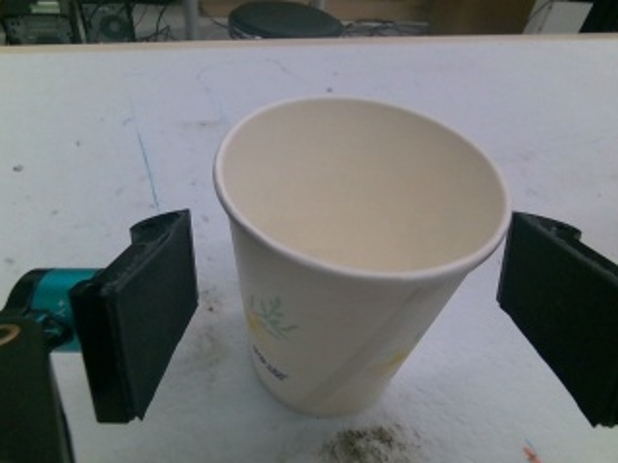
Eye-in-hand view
Input: What's the difference between how far the spot at [99, 128] is and how far the spot at [402, 336] is from the camera? Report lengths in cm. Answer in a sentence.
Output: With the spot at [402, 336] set to zero depth, the spot at [99, 128] sits at 15.9 centimeters.
Input: Which is the more distant of the spot at [533, 367] and the spot at [91, 288]? Answer in a sentence.
Output: Of the spot at [533, 367] and the spot at [91, 288], the camera is farther from the spot at [533, 367].
Input: For this image, is the spot at [605, 338] less than 3.2 centimeters away from the camera? Reply YES or NO.
Output: NO.
